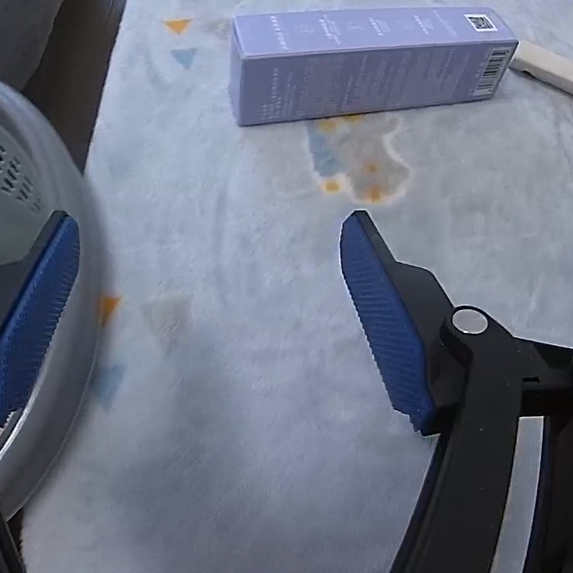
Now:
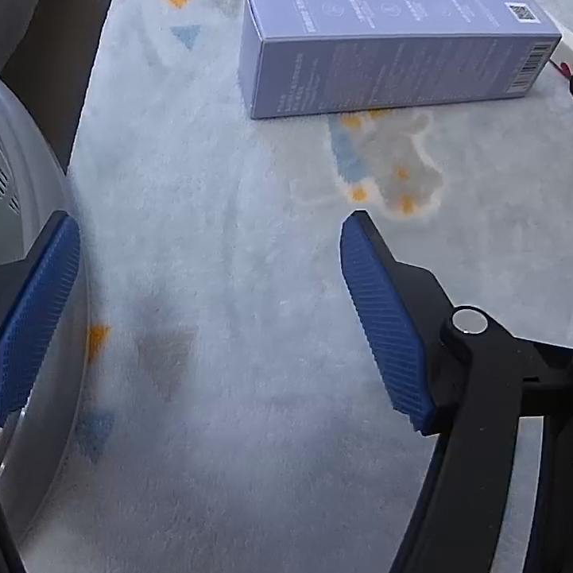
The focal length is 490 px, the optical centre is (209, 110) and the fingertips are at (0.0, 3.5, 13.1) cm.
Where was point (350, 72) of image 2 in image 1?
[321, 83]
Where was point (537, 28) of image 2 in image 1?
[494, 35]
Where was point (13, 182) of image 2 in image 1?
[37, 187]
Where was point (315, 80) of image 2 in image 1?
[291, 91]
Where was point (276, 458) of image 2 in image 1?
[259, 405]
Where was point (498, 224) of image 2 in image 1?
[460, 210]
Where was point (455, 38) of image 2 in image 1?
[413, 49]
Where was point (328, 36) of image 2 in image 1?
[299, 53]
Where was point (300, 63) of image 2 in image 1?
[277, 77]
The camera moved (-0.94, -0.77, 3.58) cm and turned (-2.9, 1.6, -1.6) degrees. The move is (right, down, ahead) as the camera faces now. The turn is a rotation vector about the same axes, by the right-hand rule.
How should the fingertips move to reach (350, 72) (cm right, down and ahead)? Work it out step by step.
Match in image 1: (321, 83)
Lens distortion: small
Without the rotation = (321, 83) rotated by (2.9, -1.6, 1.6) degrees = (308, 61)
Disparity in x = 308 − 350 = -42 px
Pixels from centre = 308 − 209 = 99 px
Depth = (focal length × move right − pixels from centre × move ahead) / disparity = (490 × (-0.94) − 99 × 3.58) / (-42) = (-460.6 − 354.42) / (-42) = -815.02 / (-42) = 19.4 cm
Right of the camera = (x − centre x) × depth / focal length = (350 − 209) × 19.4 / 490 = 5.6 cm
Down from the camera = (y − centre y) × depth / focal length = (72 − 110) × 19.4 / 490 = -1.5 cm
Offset = (right, down, depth) − fingertips = (5.6, -1.5, 19.4) − (0.0, 3.5, 13.1) = (5.6, -5.0, 6.3) cm
Between the fingers? no
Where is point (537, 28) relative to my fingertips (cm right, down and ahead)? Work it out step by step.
Match in image 1: (494, 35)
Lens distortion: too large to triangulate
Estimated depth ≈ 18.7 cm
Right of the camera ≈ 15.1 cm
Down from the camera ≈ -3.8 cm
Offset = (right, down, depth) − fingertips = (15.1, -3.8, 18.7) − (0.0, 3.5, 13.1) = (15.1, -7.3, 5.6) cm
Between the fingers? no
